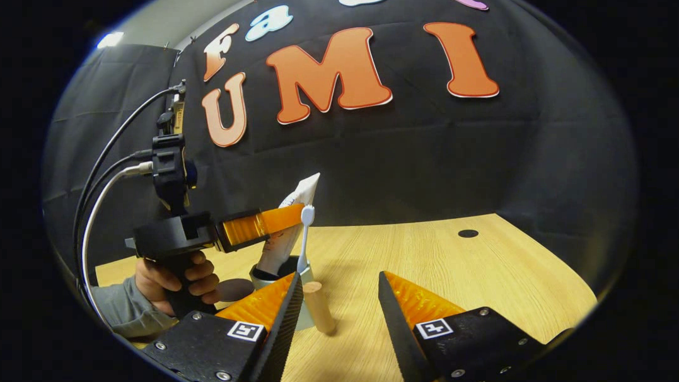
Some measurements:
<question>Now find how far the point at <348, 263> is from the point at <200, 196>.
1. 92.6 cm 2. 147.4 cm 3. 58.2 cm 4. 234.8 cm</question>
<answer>1. 92.6 cm</answer>
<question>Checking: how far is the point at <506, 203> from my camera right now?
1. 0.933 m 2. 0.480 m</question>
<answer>2. 0.480 m</answer>
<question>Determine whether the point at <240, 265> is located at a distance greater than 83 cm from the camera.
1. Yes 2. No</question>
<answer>2. No</answer>
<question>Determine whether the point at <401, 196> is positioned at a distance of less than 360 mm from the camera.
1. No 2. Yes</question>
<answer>1. No</answer>
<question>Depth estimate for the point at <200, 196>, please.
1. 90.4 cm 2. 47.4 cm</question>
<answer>1. 90.4 cm</answer>
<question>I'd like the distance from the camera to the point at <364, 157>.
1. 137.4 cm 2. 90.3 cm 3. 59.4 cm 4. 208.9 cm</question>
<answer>3. 59.4 cm</answer>
